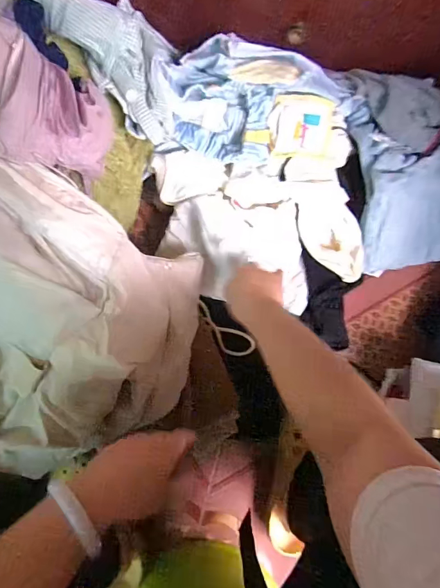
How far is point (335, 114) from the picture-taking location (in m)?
0.618

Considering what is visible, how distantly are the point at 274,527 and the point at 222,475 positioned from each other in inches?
4.54

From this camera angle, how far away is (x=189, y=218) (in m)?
0.641

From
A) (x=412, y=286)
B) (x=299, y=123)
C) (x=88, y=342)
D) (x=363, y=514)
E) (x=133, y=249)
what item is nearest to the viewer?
(x=363, y=514)

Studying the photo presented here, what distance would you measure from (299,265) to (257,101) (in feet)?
0.866

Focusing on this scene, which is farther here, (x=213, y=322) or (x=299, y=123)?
(x=213, y=322)

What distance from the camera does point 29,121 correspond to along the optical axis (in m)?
0.451

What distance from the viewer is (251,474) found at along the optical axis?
2.341 ft

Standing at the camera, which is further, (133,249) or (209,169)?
(209,169)

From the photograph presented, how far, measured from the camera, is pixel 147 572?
656 mm

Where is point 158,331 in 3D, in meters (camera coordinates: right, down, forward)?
(-0.087, 0.052, 0.554)

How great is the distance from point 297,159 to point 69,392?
472 millimetres

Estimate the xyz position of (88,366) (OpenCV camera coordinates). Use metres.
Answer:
(-0.163, 0.090, 0.488)

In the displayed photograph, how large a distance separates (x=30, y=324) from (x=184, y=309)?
0.210m

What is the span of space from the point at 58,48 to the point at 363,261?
55.3 cm

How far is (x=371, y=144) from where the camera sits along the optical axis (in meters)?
0.614

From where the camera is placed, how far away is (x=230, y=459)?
71.5 cm

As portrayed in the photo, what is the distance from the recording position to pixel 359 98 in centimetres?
63.2

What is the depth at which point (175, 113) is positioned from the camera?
59.2 cm

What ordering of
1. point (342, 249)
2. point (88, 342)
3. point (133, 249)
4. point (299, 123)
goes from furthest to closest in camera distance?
point (342, 249), point (299, 123), point (133, 249), point (88, 342)

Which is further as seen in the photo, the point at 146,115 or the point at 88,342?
the point at 146,115

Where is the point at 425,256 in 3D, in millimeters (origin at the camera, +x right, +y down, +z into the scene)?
(372, -68, 730)

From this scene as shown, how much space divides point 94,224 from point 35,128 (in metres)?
0.129
